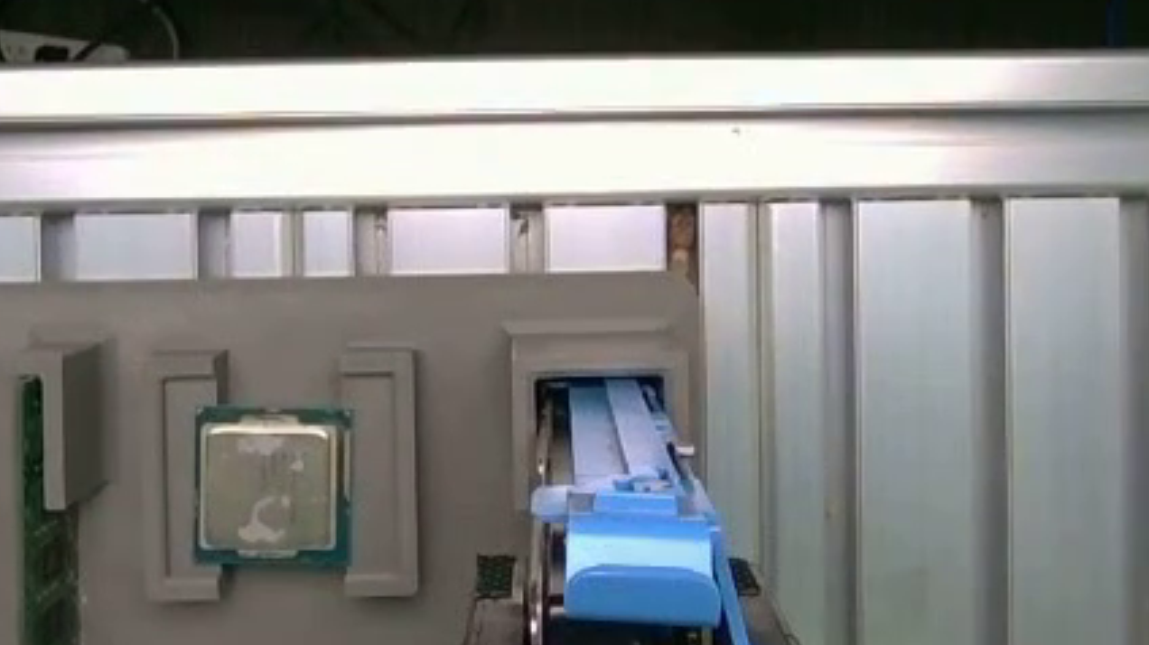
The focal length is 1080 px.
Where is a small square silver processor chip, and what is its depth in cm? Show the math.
Position in the image: (272, 467)
Edge pixels: (272, 413), (272, 562)
Size in the image = 562 - 413 = 149 px
True size ~ 3.6 cm
Depth = focal length * true size / size in the image = 1080 * 3.6 / 149 = 26.1 cm
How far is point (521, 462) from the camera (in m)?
0.234
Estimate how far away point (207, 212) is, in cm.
27.3
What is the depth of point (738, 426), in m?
0.277
